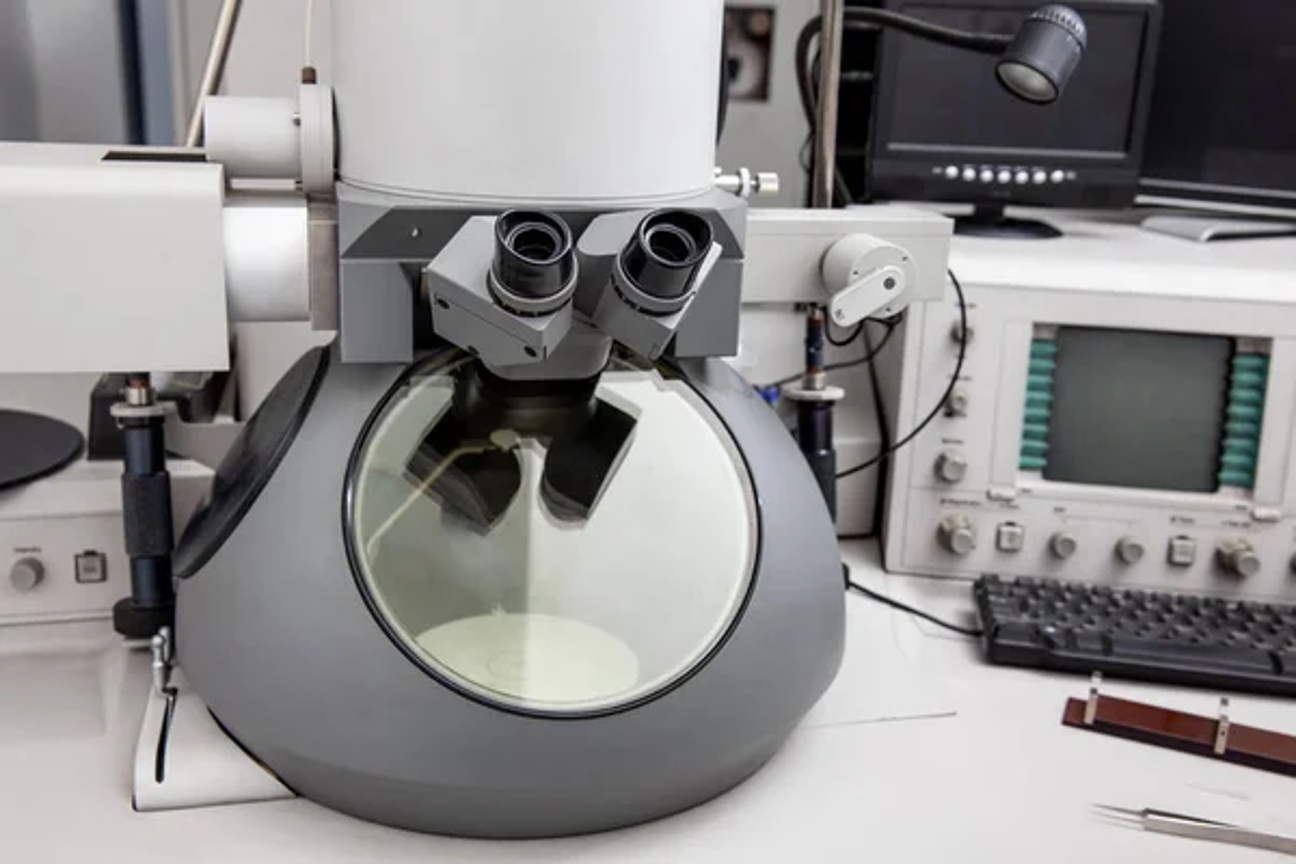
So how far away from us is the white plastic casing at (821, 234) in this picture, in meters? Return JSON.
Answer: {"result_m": 1.563}
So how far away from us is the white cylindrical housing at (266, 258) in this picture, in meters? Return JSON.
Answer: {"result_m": 1.399}
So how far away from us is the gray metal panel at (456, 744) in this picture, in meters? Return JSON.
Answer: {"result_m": 1.352}
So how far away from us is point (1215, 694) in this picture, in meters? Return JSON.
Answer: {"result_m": 1.652}
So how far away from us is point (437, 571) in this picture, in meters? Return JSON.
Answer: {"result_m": 1.433}
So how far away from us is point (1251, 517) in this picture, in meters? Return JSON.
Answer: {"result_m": 1.796}
